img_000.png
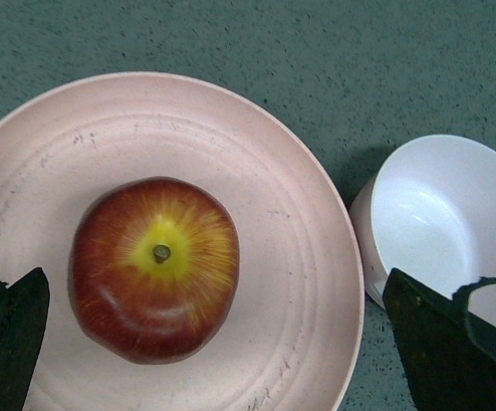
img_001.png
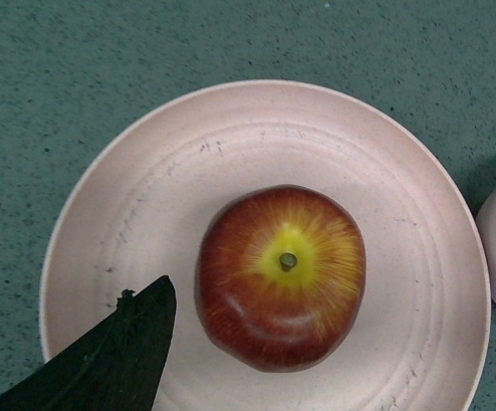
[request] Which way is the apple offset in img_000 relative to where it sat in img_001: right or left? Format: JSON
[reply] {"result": "left"}
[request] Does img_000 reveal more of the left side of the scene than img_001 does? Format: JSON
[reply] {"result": "no"}
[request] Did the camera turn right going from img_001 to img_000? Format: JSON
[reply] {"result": "yes"}
